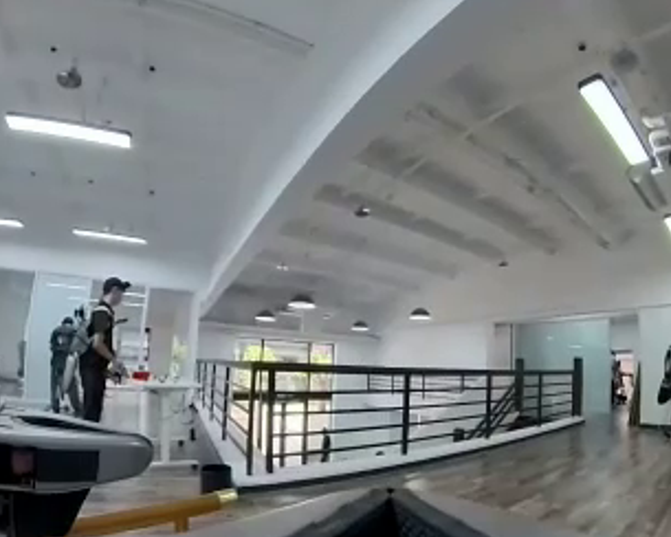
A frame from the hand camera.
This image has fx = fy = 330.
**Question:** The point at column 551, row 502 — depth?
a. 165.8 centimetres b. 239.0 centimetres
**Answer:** a

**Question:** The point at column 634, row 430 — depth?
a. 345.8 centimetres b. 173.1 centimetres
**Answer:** a

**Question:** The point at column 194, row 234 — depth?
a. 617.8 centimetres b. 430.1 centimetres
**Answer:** a

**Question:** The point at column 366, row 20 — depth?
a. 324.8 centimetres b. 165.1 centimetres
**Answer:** b

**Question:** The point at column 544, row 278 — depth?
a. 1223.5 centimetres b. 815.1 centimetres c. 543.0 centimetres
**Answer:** c

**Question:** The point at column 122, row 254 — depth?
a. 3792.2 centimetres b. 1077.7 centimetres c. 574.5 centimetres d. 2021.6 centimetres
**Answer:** c

